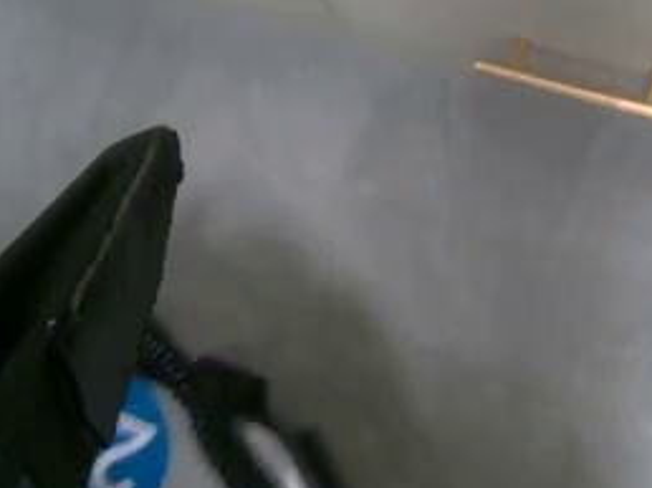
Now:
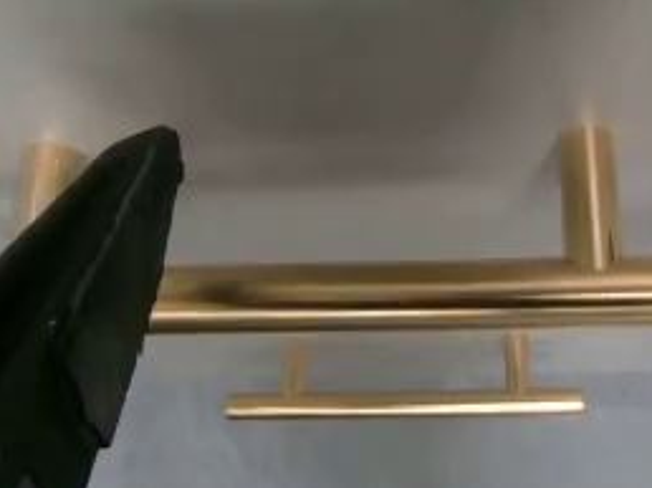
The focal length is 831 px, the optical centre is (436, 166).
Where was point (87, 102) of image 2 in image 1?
out of view
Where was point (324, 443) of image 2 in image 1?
[505, 135]
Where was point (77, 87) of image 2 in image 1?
out of view
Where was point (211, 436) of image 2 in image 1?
[431, 108]
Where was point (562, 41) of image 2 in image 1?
out of view
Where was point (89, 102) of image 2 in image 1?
out of view
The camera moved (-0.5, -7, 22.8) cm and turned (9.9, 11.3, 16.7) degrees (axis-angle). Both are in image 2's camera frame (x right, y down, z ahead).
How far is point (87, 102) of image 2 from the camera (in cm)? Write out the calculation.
Match in image 1: out of view, so can't triangulate
Depth ≈ 16.7 cm
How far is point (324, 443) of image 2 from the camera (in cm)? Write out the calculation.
Match in image 1: (505, 135)
Lens distortion: small
With the camera's turn undone = (505, 135) rotated by (-9.9, -11.3, -16.7) degrees = (351, 283)
Shift in y = 283 - 443 = -160 px
Pixels from centre = 283 - 166 = 117 px
Depth = (focal length × move down - pixels from centre × move ahead) / shift = (831 × (-7) - 117 × 22.8) / (-160) = (-5817 - 2667.6) / (-160) = -8484.6 / (-160) = 53.0 cm
